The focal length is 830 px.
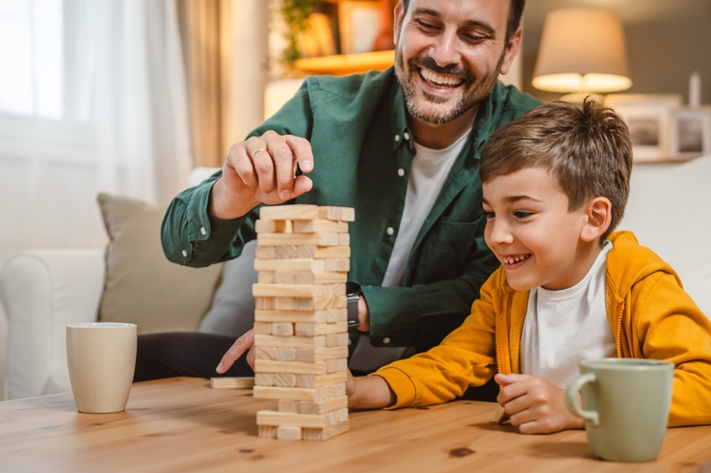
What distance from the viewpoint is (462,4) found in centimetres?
144

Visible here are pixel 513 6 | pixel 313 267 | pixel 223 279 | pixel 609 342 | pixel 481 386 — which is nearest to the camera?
pixel 313 267

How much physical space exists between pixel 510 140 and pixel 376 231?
493 millimetres

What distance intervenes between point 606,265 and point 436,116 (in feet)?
1.70

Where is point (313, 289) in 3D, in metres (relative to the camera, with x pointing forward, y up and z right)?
(0.79, -0.05, -0.04)

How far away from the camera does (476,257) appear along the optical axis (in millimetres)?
1481

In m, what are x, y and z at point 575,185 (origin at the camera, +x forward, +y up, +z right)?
(1.08, 0.07, 0.29)

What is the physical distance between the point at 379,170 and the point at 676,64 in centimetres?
251

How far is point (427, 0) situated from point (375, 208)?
0.38 meters

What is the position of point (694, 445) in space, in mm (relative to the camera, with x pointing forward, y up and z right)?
(783, -197, 319)

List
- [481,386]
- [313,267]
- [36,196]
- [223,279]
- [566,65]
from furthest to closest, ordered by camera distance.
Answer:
[566,65], [36,196], [223,279], [481,386], [313,267]

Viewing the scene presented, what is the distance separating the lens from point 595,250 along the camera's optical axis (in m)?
1.12

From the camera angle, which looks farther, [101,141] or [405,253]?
[101,141]

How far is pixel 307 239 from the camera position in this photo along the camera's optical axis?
2.64ft

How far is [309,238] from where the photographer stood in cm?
80

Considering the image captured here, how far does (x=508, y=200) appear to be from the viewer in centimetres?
107

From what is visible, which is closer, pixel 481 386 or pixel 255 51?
pixel 481 386

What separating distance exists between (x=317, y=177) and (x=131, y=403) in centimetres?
63

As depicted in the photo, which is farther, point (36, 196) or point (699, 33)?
point (699, 33)

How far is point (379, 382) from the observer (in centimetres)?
98

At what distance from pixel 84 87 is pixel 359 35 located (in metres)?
1.22

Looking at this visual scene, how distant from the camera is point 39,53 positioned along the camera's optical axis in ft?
9.06

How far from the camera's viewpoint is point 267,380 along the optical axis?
818mm
